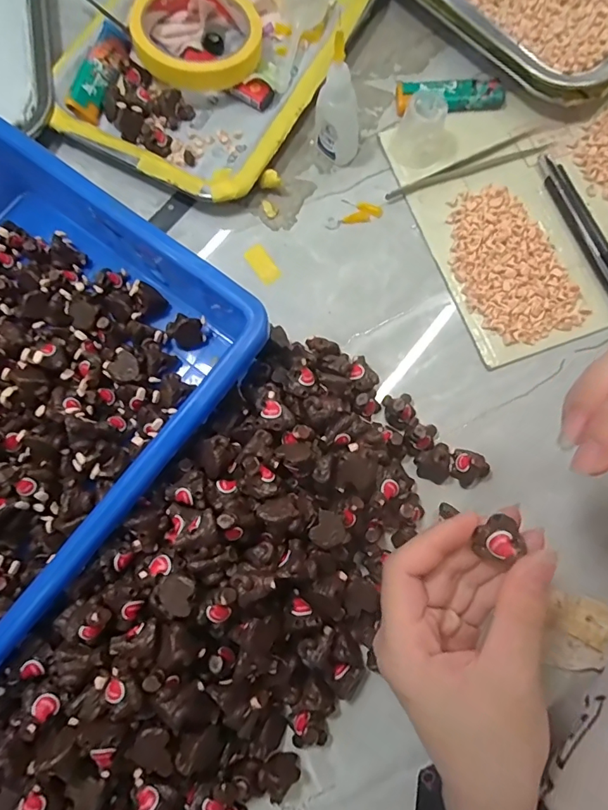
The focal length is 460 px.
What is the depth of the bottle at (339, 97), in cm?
30.9
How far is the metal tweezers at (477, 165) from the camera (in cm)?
33.7
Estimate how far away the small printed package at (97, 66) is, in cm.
35.8
